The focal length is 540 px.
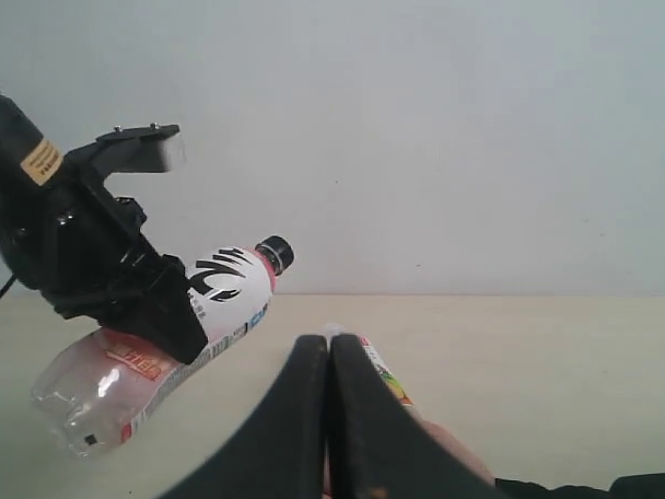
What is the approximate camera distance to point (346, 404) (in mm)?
88

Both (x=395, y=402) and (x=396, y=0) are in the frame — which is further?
(x=396, y=0)

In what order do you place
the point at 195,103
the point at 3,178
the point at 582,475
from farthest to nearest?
the point at 195,103, the point at 582,475, the point at 3,178

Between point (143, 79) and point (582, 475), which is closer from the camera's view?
point (582, 475)

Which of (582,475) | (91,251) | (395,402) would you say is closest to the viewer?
(395,402)

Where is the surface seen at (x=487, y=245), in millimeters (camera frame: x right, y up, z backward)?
(188, 5, -660)

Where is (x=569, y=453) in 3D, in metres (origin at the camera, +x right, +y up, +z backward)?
(0.194, -0.167, -0.457)

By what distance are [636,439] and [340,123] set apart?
1.397ft

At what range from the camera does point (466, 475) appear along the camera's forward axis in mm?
69

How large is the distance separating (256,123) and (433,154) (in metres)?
0.220

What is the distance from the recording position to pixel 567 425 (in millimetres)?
485

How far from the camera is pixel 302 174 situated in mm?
680

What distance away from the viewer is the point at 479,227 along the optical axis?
650 millimetres

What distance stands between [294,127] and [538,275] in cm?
34.6

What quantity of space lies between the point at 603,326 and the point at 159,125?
23.07 inches

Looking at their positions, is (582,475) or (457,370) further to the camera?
(457,370)

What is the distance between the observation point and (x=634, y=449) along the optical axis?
451 millimetres

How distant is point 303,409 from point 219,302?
11.04 inches

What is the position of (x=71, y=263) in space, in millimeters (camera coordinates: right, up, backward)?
(-137, -7, -284)

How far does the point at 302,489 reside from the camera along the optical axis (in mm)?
65

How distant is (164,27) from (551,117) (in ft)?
1.488

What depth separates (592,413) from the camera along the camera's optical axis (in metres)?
0.492

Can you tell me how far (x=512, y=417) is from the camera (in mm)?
502
